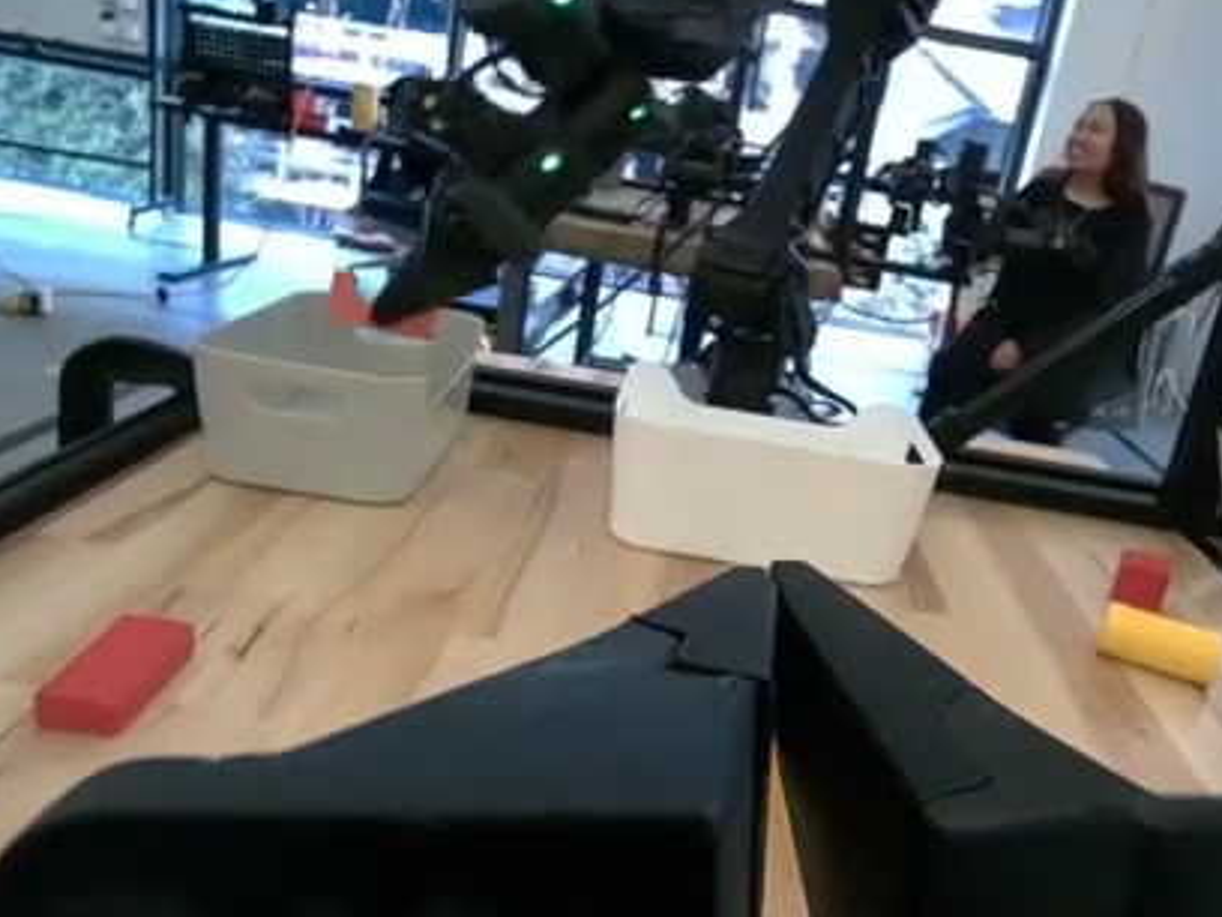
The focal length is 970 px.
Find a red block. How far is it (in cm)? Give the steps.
Position in the image: (109, 681)
Edges: (60, 730), (168, 622)
Size in pixels = sqrt((168 - 60)^2 + (730 - 622)^2) = 153 px
Actual size: about 5.9 cm
Depth = focal length * actual size / size in pixels = 970 * 5.9 / 153 = 37.4 cm
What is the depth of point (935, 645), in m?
0.54
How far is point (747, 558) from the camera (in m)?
0.59
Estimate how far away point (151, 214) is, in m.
4.66
